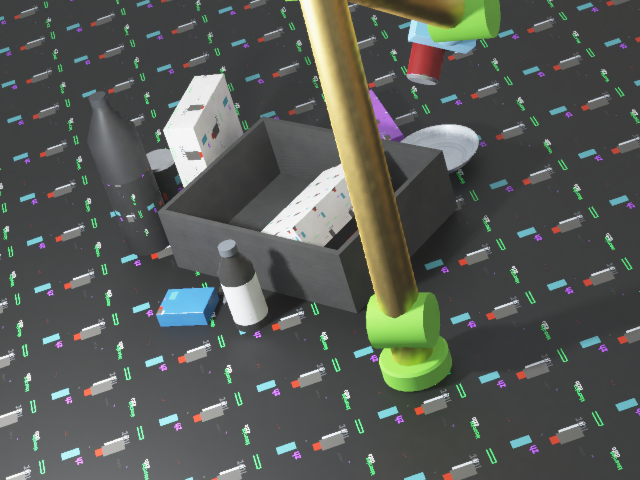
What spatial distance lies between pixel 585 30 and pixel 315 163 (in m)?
0.615

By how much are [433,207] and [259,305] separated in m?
0.346

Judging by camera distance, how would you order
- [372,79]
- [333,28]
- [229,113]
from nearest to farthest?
1. [333,28]
2. [229,113]
3. [372,79]

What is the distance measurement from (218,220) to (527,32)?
0.747 metres

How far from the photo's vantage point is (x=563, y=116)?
346.9 cm

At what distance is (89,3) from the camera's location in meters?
4.346

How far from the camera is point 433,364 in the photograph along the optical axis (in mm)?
2940

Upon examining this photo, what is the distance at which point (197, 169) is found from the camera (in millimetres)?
3426

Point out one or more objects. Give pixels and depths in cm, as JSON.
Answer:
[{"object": "box", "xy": [187, 307], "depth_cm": 324.2}]

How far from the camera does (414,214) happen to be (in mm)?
3228

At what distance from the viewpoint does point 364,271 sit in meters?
3.149

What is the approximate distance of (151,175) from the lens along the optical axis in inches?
133.84

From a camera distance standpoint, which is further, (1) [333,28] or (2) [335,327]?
(2) [335,327]

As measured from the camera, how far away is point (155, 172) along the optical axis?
136.54 inches

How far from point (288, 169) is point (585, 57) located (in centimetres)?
59.5

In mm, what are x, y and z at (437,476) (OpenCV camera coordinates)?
(169, 339, 2789)

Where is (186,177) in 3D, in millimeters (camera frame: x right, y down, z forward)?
(-237, -111, 3445)

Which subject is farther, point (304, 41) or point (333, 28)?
point (304, 41)
